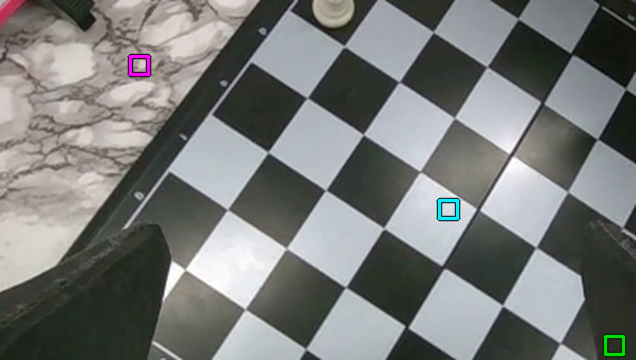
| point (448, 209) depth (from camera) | 34 centimetres |
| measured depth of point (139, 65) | 37 centimetres |
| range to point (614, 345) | 12 centimetres |
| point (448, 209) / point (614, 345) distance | 22 centimetres |
